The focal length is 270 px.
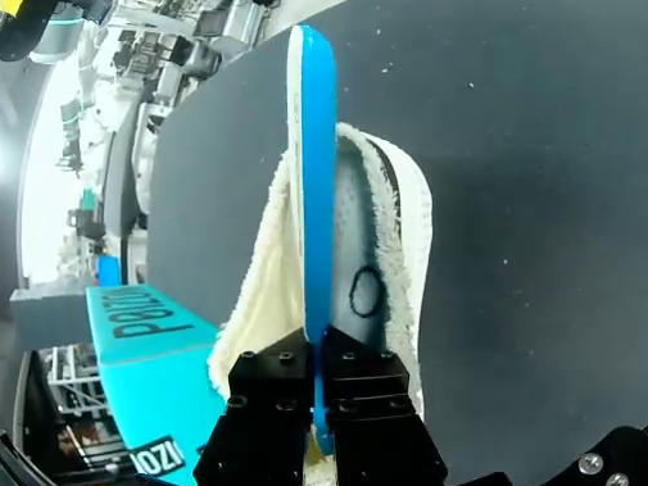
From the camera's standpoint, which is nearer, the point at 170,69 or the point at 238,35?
the point at 238,35

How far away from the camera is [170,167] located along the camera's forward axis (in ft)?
1.414

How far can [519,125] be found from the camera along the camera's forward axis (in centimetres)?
11.1

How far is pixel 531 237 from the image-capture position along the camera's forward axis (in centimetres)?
11.2

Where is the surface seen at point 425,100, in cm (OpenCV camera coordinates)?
(6.5, -9.0, 14.6)

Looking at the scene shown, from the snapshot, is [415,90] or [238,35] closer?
[415,90]

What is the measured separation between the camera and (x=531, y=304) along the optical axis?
0.365 feet

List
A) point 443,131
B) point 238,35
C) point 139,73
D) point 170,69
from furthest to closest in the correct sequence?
point 139,73 → point 170,69 → point 238,35 → point 443,131

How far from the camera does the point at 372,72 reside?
0.554 ft

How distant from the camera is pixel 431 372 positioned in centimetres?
14.7

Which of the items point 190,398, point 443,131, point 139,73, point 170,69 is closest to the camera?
point 443,131

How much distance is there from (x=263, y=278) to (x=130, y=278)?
1.264 metres

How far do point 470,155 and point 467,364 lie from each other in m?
0.121

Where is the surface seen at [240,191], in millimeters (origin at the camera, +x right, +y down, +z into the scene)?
(-87, -53, 270)

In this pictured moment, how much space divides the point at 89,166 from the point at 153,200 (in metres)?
4.918

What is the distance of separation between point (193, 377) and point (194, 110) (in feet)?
1.298

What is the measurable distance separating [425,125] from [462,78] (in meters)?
0.041

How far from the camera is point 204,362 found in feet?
0.823

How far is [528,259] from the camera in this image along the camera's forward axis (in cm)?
11.3

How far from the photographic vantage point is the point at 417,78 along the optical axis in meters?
0.148

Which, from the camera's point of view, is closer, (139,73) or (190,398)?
(190,398)

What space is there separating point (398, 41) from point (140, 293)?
1.813 ft

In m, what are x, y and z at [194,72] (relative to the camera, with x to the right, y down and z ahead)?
(-1.039, -1.368, 1.682)
